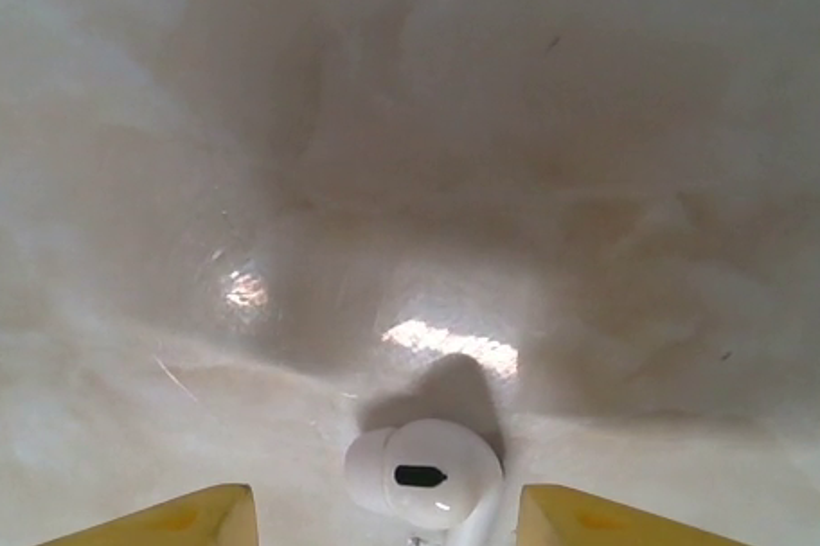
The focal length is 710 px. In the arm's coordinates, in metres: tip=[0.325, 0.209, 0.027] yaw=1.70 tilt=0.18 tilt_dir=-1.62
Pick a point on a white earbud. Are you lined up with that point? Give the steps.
White earbud: at (428, 473)
Where the gripper would land: (400, 464)
Error right in the picture ≈ 0.004 m
Error up in the picture ≈ -0.002 m
Picture right, in the arm's axes = (cos(yaw), sin(yaw)) = (cos(1.70), sin(1.70)) = (-0.129, 0.992)
Picture up, in the arm's axes = (-sin(yaw), cos(yaw)) = (-0.992, -0.129)
Move = error right * picture right + error up * picture up = 0.004 * (-0.129, 0.992) + (-0.002) * (-0.992, -0.129) = (0.001, 0.004) m
Goal = tip + move = (0.325, 0.209) + (0.001, 0.004) = (0.326, 0.213) m
Length of the move = sqrt(0.001^2 + 0.004^2) = 0.004 m
Lined up (within 0.02 m)? 0.004 < 0.02, so yes
